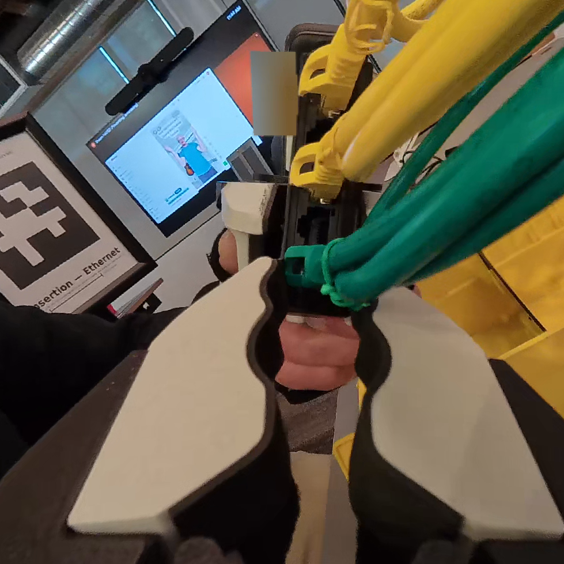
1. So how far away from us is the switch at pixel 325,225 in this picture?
approx. 0.151 meters
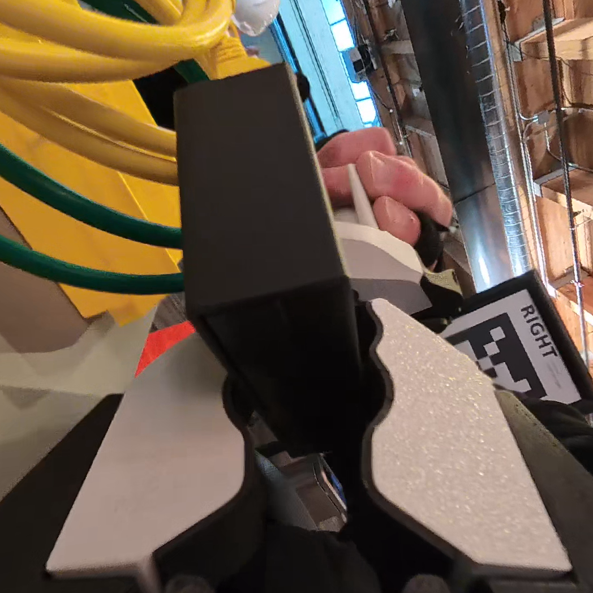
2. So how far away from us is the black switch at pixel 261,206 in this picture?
approx. 0.083 meters
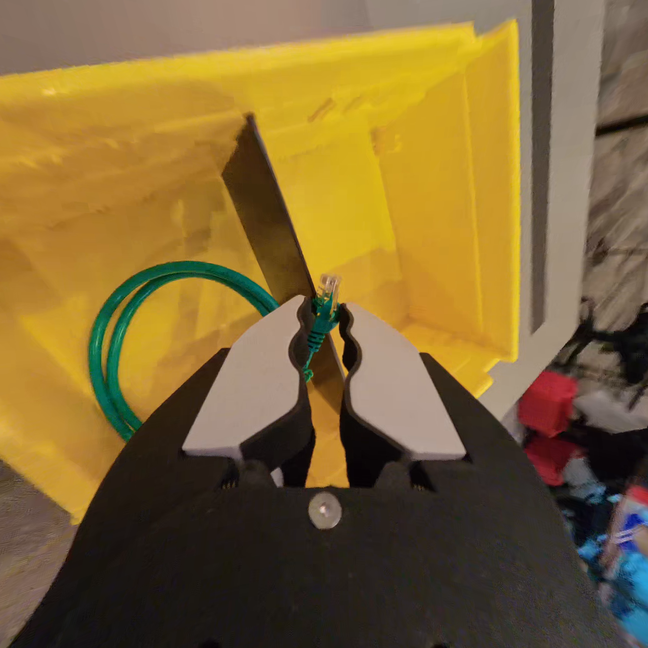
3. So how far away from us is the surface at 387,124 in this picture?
approx. 0.213 meters
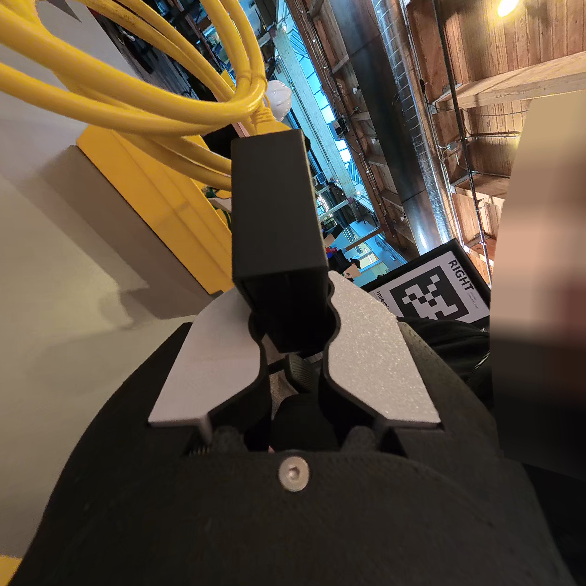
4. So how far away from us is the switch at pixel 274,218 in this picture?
approx. 0.079 meters
